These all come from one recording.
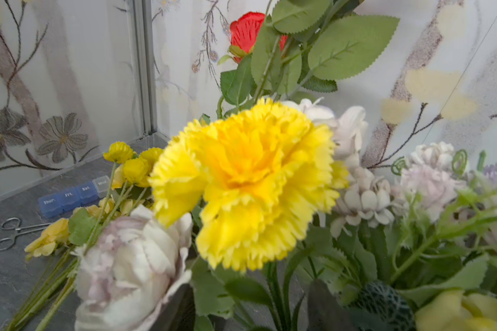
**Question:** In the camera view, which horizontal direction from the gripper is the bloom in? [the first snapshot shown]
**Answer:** Left.

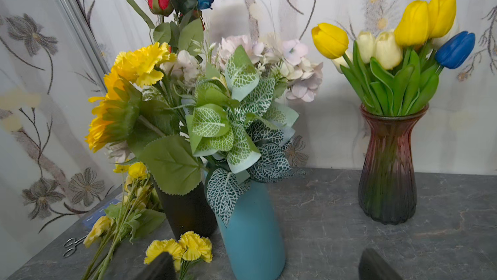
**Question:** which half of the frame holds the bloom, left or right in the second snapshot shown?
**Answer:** Right.

